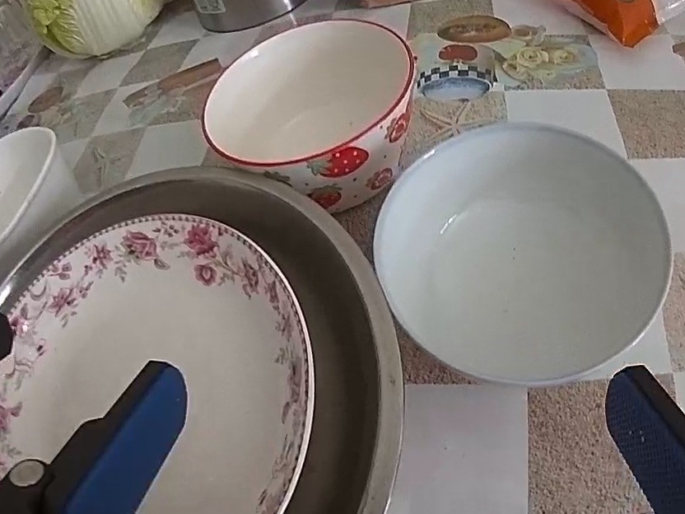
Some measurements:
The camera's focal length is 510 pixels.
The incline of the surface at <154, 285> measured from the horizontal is 24°.
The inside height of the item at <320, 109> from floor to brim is 0.057 m.
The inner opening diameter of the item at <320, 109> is 0.109 m.
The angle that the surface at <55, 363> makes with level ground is 21°.
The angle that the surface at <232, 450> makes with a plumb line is 86°.
